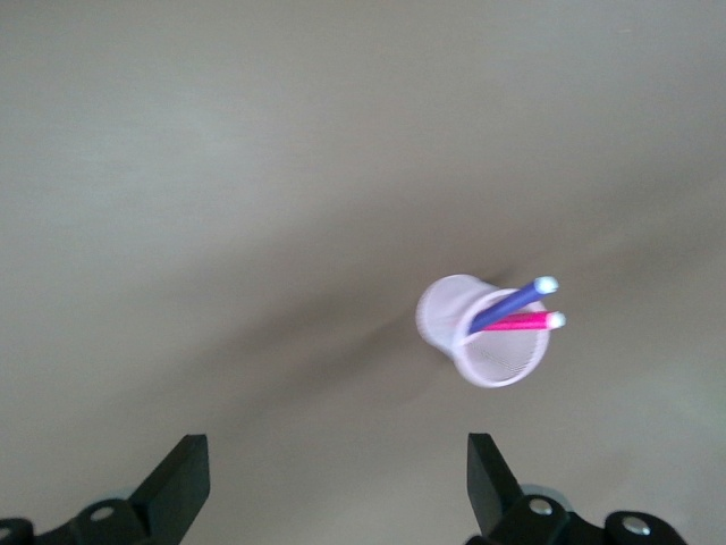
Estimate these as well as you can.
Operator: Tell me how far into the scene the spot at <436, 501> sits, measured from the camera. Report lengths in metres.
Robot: 0.529 metres.
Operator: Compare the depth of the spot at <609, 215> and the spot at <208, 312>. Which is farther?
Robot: The spot at <609, 215>.
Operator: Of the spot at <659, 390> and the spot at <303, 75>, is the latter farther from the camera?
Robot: No.
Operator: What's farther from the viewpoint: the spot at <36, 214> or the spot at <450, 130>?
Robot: The spot at <450, 130>.
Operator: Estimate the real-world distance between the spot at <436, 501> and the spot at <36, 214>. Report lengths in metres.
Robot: 0.511 metres.
